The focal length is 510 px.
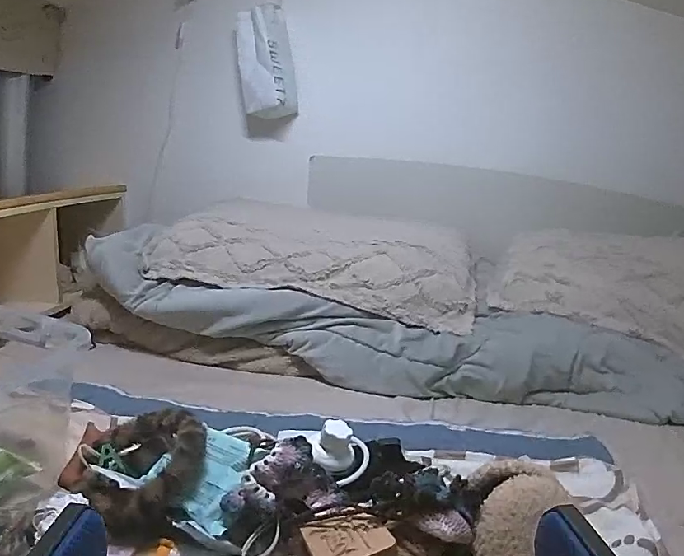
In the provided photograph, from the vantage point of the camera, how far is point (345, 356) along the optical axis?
898 millimetres

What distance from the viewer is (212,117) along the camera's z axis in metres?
1.371

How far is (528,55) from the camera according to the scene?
123.5cm

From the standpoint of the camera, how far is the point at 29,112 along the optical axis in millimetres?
1417

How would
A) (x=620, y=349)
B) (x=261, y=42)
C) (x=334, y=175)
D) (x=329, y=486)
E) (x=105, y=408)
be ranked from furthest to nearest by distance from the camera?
(x=334, y=175) → (x=261, y=42) → (x=620, y=349) → (x=105, y=408) → (x=329, y=486)

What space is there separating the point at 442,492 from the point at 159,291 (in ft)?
2.487

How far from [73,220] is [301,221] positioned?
0.837 meters

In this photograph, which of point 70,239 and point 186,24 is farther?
point 70,239

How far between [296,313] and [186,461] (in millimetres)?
518

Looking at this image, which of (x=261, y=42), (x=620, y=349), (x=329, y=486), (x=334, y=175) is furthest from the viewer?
(x=334, y=175)

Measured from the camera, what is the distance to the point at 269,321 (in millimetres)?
931

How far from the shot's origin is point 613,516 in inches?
17.89

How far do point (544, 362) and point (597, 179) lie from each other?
698mm

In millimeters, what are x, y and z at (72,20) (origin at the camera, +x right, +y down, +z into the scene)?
(-857, -891, 1351)

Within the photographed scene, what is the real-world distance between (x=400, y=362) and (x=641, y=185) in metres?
0.938

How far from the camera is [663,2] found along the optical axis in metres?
1.080

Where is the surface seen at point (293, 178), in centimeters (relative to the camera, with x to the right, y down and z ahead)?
(-13.0, -27.6, 137.8)

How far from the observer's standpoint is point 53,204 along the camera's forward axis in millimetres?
1090

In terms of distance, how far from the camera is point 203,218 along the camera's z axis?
1.106 m

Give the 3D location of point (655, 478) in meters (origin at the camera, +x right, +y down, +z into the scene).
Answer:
(0.459, 0.267, 0.591)

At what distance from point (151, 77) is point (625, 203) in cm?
139.7

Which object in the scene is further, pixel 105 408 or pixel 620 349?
pixel 620 349

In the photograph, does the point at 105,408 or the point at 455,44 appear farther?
the point at 455,44
